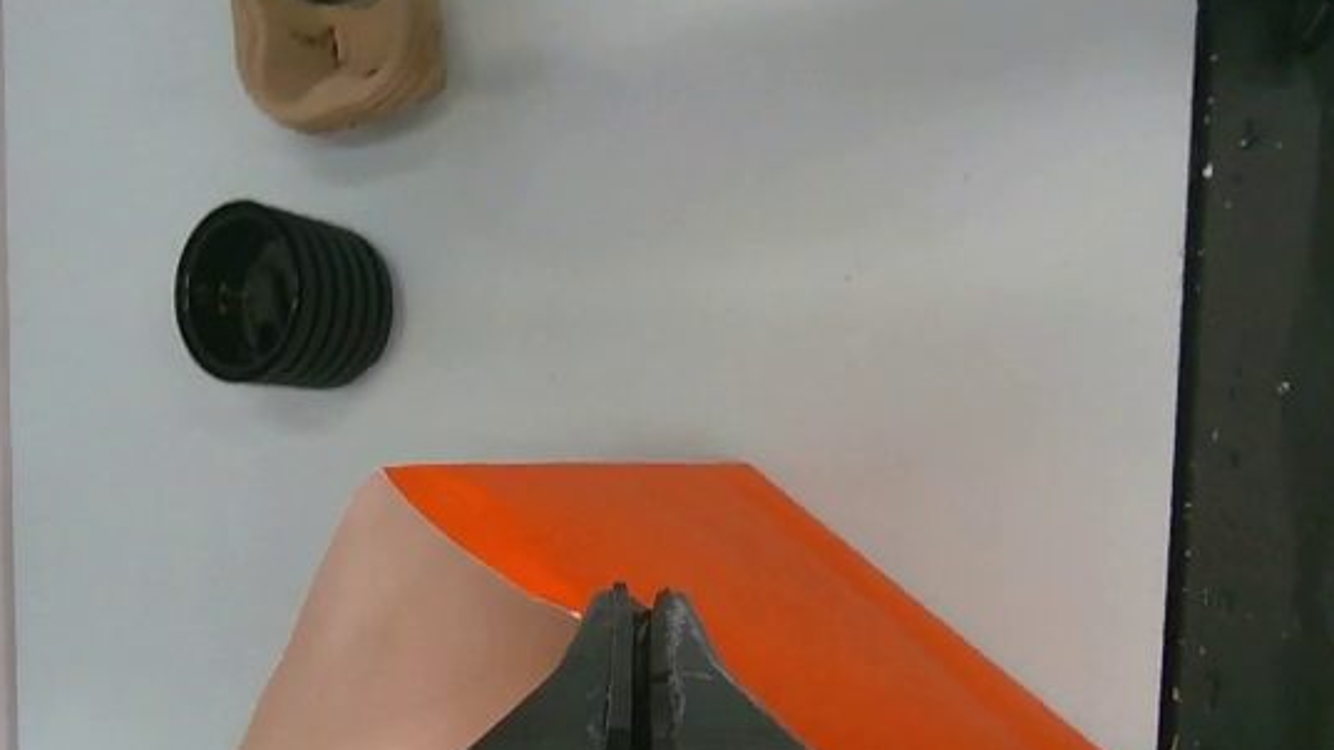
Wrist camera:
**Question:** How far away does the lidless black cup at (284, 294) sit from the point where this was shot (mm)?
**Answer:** 485 mm

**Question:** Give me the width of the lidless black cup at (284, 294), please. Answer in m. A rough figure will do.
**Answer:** 0.11 m

